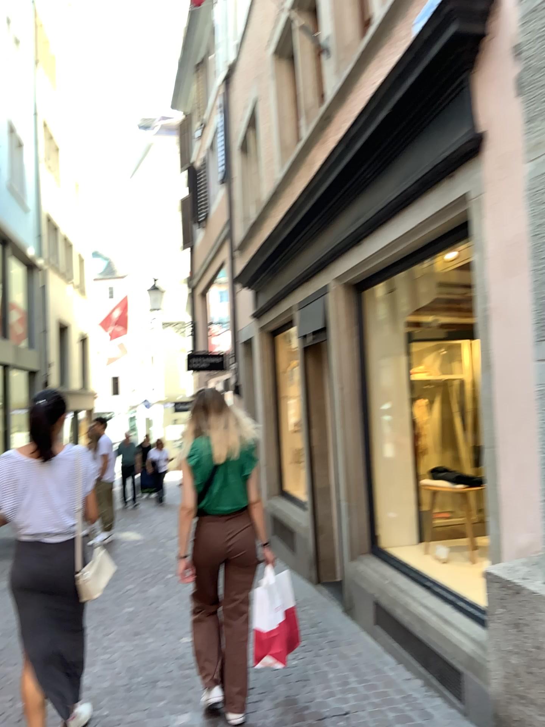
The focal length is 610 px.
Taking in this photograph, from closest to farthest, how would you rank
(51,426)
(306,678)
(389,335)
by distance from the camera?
(51,426), (306,678), (389,335)

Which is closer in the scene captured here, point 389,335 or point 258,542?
point 258,542

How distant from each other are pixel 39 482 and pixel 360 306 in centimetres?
269

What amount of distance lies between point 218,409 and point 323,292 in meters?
1.90

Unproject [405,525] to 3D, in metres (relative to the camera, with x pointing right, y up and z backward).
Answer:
(0.99, -1.22, -4.52)

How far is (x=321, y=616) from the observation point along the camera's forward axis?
14.5 feet

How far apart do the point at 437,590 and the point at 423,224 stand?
2.07m

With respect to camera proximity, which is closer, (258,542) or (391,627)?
(258,542)

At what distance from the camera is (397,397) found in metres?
4.57

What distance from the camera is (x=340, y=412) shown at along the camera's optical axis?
14.9 feet

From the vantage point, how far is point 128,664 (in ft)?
12.6

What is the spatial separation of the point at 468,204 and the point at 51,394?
2099 mm

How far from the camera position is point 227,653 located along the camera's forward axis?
3039mm

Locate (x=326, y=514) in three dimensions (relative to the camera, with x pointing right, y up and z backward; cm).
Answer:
(42, -122, -485)

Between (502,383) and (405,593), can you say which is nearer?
(502,383)

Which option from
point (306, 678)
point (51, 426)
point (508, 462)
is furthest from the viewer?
point (306, 678)

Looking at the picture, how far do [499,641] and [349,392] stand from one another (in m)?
2.44

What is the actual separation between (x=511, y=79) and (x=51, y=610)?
9.98ft

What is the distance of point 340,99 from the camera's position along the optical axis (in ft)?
14.4

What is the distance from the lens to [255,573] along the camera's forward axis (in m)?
3.13

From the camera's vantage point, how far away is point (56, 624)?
285cm

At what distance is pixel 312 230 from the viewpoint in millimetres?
4859

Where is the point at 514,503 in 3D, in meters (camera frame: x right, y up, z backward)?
(0.94, -0.55, -2.38)
